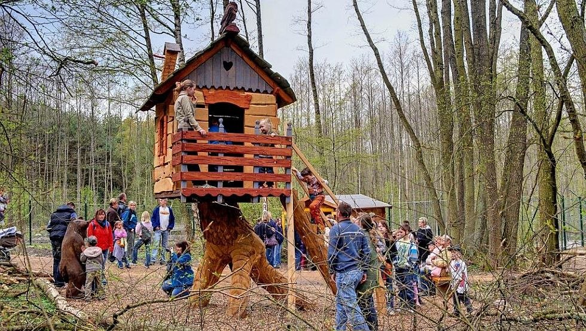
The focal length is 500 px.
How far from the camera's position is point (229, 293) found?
880cm

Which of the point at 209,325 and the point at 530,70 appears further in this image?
the point at 530,70

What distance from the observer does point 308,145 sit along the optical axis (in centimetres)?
2284

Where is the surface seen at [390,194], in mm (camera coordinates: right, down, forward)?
(5840, 1725, 29891)

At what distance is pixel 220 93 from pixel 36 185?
11.9 feet

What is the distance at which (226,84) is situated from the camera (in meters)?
8.89

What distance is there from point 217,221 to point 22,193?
4189 mm

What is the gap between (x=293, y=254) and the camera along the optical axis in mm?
8727

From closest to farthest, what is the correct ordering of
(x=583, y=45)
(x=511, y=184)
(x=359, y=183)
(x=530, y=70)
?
(x=583, y=45) → (x=530, y=70) → (x=511, y=184) → (x=359, y=183)

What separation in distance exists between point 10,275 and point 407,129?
37.8 ft

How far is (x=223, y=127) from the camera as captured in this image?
908 cm

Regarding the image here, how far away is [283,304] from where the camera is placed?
15.4 ft

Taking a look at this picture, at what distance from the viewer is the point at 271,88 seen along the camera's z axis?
9258 millimetres

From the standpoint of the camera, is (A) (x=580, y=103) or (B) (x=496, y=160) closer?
(A) (x=580, y=103)

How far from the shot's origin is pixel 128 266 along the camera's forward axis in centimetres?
1324

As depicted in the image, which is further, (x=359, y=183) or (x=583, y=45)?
(x=359, y=183)

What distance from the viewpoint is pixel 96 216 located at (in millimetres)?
11328

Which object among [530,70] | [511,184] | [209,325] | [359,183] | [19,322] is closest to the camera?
[19,322]

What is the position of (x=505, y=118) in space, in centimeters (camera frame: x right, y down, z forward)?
(912, -203, 2133)

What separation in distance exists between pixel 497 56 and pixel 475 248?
37.4ft

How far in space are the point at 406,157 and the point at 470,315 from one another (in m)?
32.6

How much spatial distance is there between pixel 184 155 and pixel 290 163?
1861 millimetres

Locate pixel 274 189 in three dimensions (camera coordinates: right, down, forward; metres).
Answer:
(-0.31, 0.41, 8.53)
